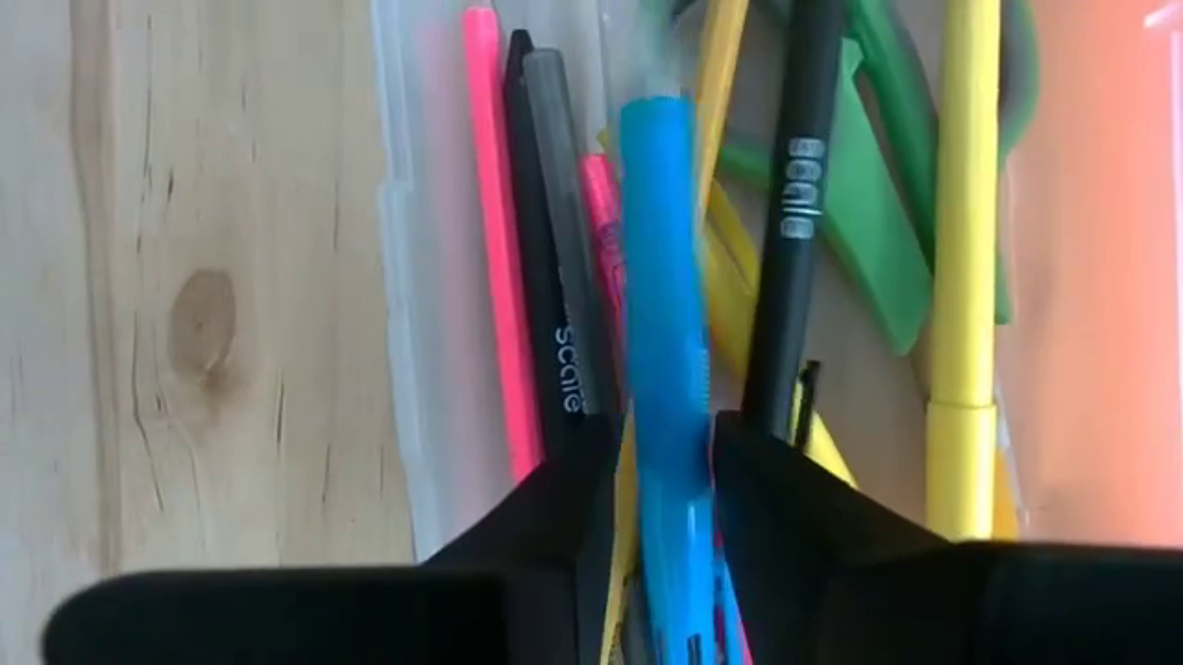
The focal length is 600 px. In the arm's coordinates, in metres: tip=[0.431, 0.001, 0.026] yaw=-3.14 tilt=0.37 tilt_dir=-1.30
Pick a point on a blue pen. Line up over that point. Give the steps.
Blue pen: at (668, 335)
Going straight down, the gripper lands at: (662, 435)
Gap right in the picture ≈ 0.000 m
Gap up in the picture ≈ 0.019 m
Picture right, in the arm's axes = (cos(yaw), sin(yaw)) = (cos(-3.14), sin(-3.14)) = (-1.000, -0.002)
Picture up, in the arm's axes = (-sin(yaw), cos(yaw)) = (0.002, -1.000)
Move = gap right * picture right + gap up * picture up = 0.000 * (-1.000, -0.002) + 0.019 * (0.002, -1.000) = (0.000, -0.019) m
New position = tip + move = (0.431, 0.001) + (0.000, -0.019) = (0.431, -0.018) m
Distance to move = sqrt(0.000^2 + (-0.019)^2) = 0.019 m
Lined up to begin with (within 0.02 m)? 0.019 < 0.02, so yes
